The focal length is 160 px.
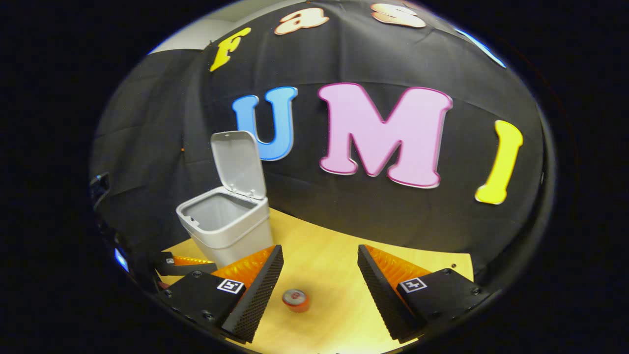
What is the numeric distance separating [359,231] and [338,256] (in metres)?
0.144

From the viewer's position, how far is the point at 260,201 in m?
0.391

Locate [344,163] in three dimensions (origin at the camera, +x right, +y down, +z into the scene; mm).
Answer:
(88, -61, 477)

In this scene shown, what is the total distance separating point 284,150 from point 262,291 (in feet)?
1.743

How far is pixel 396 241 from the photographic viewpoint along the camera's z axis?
1.741 ft

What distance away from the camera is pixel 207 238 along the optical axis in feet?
0.815

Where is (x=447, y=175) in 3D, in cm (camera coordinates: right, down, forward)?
(37.5, -1.8, 33.2)

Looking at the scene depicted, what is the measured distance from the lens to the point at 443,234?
40.6cm

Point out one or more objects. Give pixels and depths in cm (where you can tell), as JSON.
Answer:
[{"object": "can", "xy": [296, 300]}, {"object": "open bin", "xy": [226, 226], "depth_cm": 27.4}]

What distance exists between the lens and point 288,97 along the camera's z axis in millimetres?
454

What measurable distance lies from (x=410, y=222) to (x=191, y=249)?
0.923 meters

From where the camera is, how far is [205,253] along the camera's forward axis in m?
0.320

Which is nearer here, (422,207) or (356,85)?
(356,85)

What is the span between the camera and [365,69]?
31.7 cm

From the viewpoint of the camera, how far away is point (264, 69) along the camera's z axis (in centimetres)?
44.0

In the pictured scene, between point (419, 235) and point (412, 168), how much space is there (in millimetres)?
307

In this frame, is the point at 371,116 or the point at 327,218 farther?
the point at 327,218

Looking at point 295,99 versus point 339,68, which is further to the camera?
point 295,99
